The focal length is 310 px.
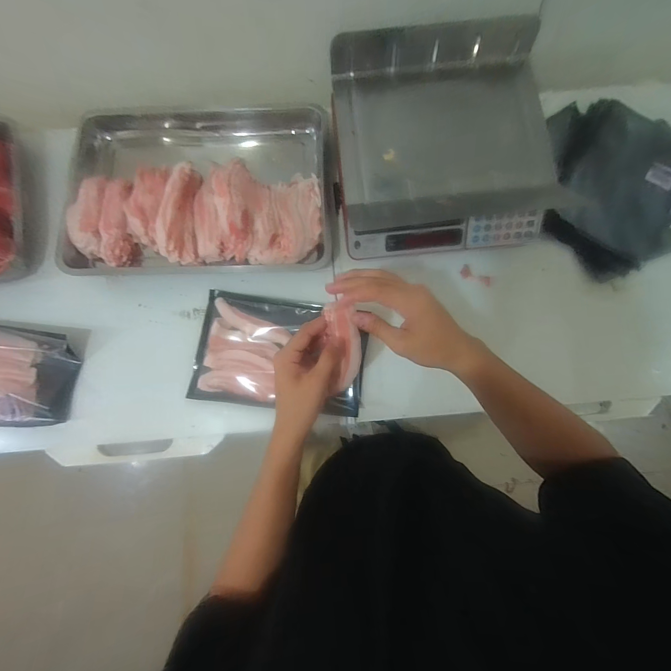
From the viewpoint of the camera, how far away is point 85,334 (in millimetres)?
566

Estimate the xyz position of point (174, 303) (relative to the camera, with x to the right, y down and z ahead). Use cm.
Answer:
(-30.0, -5.9, 57.8)

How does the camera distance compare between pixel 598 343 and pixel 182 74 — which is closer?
pixel 598 343

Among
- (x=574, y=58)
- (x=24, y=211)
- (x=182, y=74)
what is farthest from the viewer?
(x=574, y=58)

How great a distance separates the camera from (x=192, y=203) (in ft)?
1.935

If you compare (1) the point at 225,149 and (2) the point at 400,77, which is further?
(1) the point at 225,149

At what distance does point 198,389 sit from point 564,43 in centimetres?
121.1

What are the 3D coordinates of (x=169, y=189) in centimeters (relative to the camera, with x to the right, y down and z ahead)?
(-29.9, -26.4, 56.0)

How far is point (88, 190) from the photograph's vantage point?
573mm

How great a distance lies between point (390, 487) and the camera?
0.488 meters

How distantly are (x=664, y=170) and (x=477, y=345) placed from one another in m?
0.636

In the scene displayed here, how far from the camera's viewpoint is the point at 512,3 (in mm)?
553

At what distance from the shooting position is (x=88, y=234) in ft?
1.848

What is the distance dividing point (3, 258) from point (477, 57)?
0.911m

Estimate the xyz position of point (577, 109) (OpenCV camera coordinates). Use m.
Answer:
(0.497, -0.462, 0.641)

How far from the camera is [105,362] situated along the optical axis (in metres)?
0.568

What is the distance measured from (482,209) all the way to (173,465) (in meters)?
1.763

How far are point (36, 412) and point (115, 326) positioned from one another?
192 millimetres

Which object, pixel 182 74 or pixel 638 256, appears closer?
pixel 638 256

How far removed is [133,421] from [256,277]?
348 millimetres

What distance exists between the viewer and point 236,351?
1.829 ft

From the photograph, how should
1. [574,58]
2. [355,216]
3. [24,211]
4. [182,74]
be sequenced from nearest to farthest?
[355,216]
[24,211]
[182,74]
[574,58]

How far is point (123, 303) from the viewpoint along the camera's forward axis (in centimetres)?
57.5
